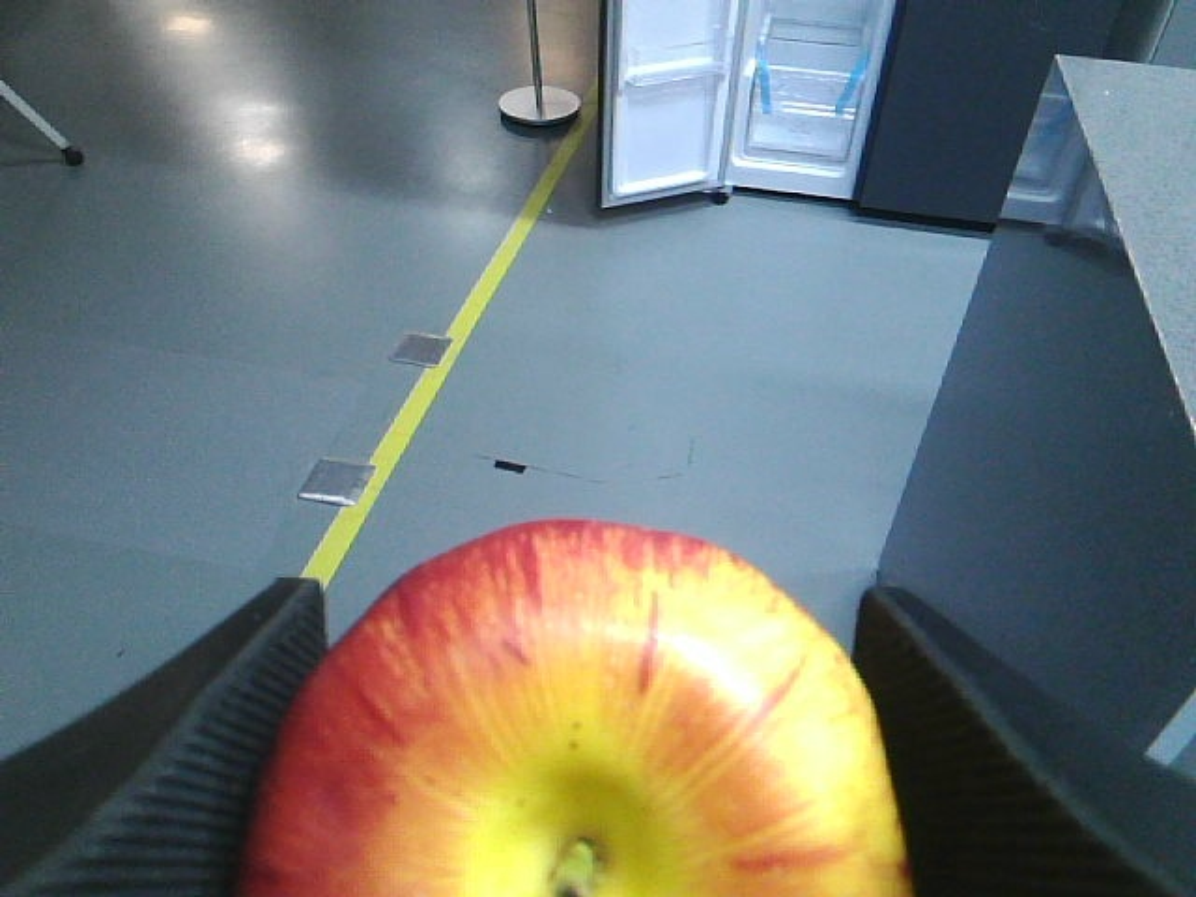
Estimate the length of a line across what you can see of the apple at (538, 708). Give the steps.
Physical span ≈ 6.0 cm
Edge pixels: (292, 708), (871, 708)
Apparent span = 871 − 292 = 579 px
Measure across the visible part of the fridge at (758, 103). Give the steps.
Physical span ≈ 73.4 cm
Edge pixels: (602, 103), (871, 103)
Apparent span = 871 − 602 = 269 px
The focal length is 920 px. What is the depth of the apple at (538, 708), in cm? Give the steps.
Distance = focal length × physical span ÷ apparent span = 920 × 6.0 ÷ 579 = 9.5 cm
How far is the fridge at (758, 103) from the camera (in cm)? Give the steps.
Distance = focal length × physical span ÷ apparent span = 920 × 73.4 ÷ 269 = 251.0 cm
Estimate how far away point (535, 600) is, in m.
0.10
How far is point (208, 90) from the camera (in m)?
3.21
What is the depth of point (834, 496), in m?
1.79
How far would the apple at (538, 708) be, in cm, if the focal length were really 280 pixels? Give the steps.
Distance = focal length × physical span ÷ apparent span = 280 × 6.0 ÷ 579 = 2.9 cm
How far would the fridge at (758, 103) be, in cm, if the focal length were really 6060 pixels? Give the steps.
Distance = focal length × physical span ÷ apparent span = 6060 × 73.4 ÷ 269 = 1653.5 cm
